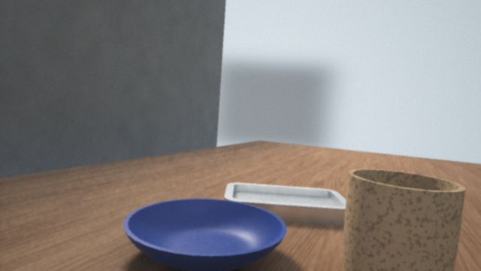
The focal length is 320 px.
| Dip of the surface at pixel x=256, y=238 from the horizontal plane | 33 degrees |
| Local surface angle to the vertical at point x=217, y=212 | 42 degrees |
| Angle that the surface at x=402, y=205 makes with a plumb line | 0 degrees |
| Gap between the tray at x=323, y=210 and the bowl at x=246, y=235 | 27mm |
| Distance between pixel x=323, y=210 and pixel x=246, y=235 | 95mm |
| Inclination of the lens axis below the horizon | 4 degrees |
